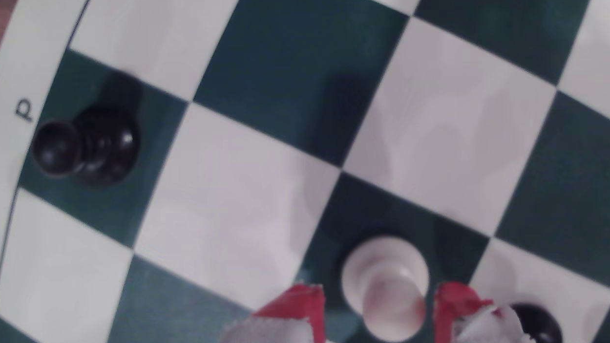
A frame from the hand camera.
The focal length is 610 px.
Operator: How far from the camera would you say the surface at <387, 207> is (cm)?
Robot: It's about 13.1 centimeters away.
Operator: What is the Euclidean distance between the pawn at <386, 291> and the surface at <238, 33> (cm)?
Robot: approx 6.4 centimeters
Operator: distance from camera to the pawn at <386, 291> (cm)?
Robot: The pawn at <386, 291> sits about 11.3 centimeters away.
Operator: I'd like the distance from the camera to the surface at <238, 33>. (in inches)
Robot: 5.1 inches, roughly.
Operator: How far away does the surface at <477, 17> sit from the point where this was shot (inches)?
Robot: I'd estimate 5.0 inches.
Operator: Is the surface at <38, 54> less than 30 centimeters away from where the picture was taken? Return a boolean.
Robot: true
